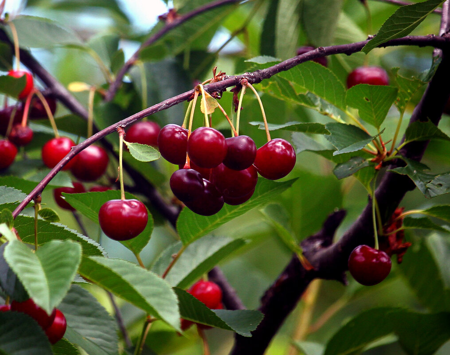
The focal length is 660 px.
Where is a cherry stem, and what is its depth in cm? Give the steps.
Position in the image: (262, 111)
Edge pixels: (247, 81), (271, 140)
Size in pixels = sqrt((271 - 247)**2 + (140 - 81)**2) = 64 px
Real size ~ 2.5 cm
Distance from the camera = focal length * real size / size in pixels = 660 * 2.5 / 64 = 25.8 cm
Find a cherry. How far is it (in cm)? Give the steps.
Position in the image: (123, 218)
Edge pixels: (98, 220), (148, 216)
Size in pixels = sqrt((148 - 98)**2 + (220 - 216)**2) = 50 px
Real size ~ 1.9 cm
Distance from the camera = focal length * real size / size in pixels = 660 * 1.9 / 50 = 25.1 cm
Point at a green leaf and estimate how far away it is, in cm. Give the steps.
Position in the image: (228, 212)
Edge pixels: (179, 233), (295, 179)
Size in pixels = sqrt((295 - 179)**2 + (233 - 179)**2) = 128 px
Real size ~ 6.1 cm
Distance from the camera = focal length * real size / size in pixels = 660 * 6.1 / 128 = 31.5 cm
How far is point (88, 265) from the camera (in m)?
0.224
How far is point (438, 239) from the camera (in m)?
0.420
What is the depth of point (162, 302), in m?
0.213
